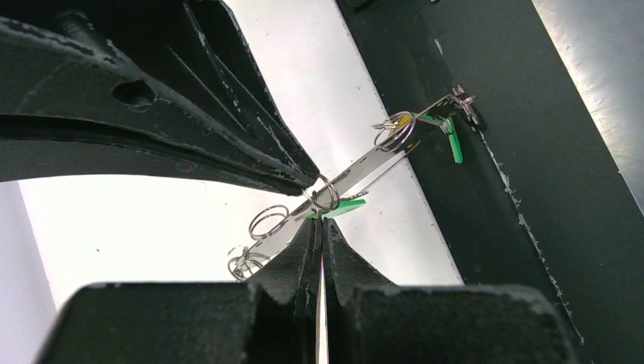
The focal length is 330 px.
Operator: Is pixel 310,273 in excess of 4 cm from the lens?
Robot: yes
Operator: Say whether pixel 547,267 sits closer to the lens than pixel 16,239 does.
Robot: yes
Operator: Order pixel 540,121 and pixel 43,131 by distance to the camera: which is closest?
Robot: pixel 43,131
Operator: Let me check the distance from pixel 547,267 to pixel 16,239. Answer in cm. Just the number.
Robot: 80.2
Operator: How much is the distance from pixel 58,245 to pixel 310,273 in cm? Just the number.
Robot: 70.9
